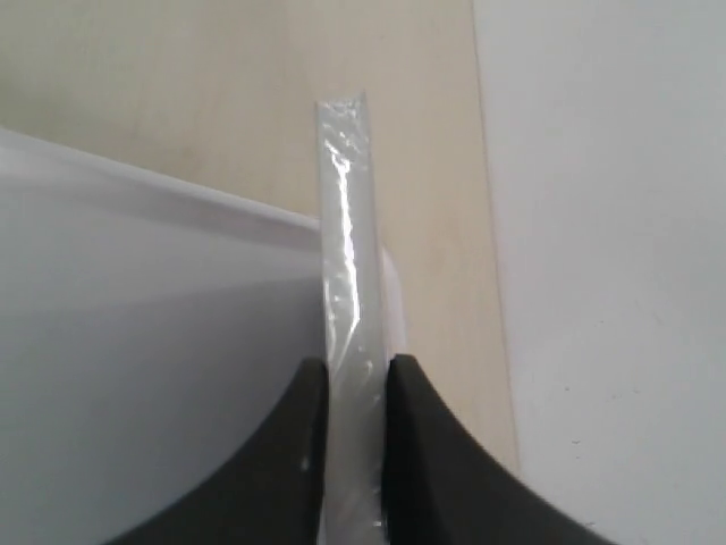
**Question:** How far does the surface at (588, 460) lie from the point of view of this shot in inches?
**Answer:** Close to 15.7 inches.

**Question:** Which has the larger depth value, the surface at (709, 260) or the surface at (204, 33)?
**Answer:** The surface at (709, 260) sits farther back.

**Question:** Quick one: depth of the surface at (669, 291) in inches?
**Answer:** About 15.4 inches from the camera.

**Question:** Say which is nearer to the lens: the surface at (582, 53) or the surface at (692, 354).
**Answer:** The surface at (692, 354) sits closer.

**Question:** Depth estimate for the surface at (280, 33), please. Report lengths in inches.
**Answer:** The camera is 13.1 inches from the surface at (280, 33).

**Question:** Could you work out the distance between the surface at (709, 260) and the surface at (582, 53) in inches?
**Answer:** Straight line: 8.4 inches.

